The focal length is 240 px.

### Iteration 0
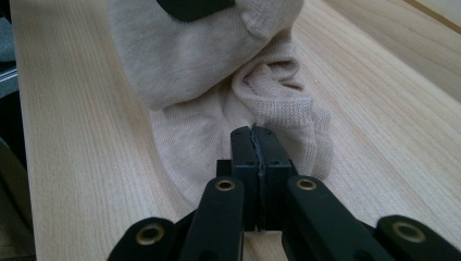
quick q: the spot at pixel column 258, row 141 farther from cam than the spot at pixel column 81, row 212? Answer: nope
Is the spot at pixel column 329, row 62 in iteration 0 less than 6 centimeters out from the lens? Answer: nope

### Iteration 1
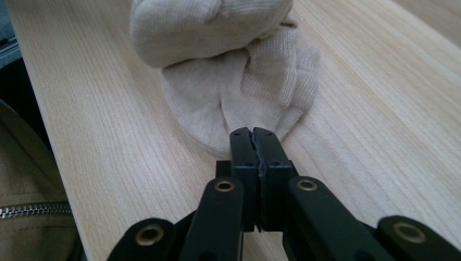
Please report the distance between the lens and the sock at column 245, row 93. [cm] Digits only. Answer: 11
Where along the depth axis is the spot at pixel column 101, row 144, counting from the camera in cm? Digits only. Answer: 12
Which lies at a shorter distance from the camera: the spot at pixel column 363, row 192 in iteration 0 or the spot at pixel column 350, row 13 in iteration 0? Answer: spot at pixel column 363, row 192 in iteration 0

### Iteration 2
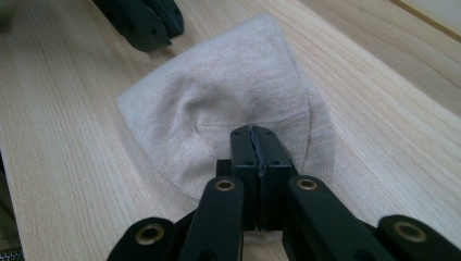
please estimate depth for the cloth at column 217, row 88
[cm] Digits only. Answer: 10
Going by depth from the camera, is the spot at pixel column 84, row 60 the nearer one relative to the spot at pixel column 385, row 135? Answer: nope

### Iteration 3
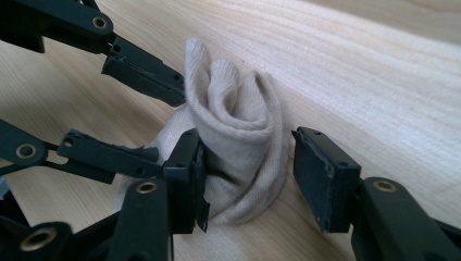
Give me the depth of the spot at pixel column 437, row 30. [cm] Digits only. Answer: 11
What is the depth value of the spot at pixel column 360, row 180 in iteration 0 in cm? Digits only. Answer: 11

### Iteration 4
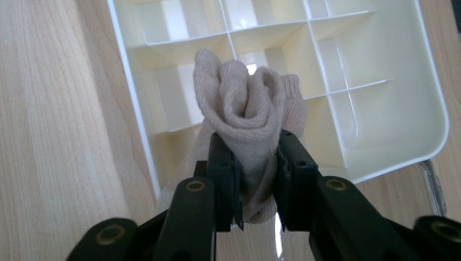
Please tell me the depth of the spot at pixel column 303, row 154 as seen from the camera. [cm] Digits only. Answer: 8
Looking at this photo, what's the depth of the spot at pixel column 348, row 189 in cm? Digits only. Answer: 7

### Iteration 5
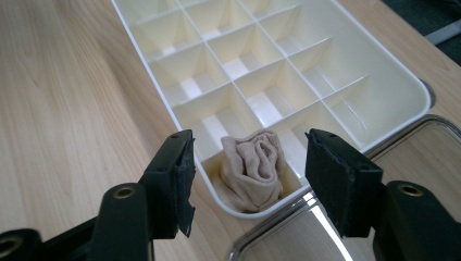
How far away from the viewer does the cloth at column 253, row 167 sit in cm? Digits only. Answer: 19
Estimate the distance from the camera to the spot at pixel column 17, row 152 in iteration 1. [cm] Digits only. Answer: 17
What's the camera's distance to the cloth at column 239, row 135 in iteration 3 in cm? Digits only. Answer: 7
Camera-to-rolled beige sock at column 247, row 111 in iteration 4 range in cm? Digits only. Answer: 9
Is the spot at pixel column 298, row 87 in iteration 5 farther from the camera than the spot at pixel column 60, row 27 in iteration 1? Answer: yep
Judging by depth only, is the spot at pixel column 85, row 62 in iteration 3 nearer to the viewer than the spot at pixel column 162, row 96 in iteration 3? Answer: nope
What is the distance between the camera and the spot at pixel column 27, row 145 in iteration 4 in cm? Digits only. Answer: 17
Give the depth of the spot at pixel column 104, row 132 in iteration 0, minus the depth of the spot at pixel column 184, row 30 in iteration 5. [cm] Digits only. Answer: -16
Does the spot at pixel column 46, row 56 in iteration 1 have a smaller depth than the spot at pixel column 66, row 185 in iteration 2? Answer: nope
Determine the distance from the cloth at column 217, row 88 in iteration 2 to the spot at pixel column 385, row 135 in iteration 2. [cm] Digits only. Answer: 9
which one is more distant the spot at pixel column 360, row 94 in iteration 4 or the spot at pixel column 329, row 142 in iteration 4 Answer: spot at pixel column 360, row 94 in iteration 4
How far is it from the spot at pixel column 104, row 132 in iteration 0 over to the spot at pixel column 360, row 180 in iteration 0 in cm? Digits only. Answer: 13
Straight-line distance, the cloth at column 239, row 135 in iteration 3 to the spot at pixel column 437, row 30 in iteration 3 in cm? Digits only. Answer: 11
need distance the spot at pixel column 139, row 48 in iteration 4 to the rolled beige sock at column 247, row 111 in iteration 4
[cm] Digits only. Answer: 11
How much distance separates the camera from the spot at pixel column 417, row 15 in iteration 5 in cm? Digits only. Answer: 129
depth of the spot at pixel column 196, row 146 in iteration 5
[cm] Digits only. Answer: 25
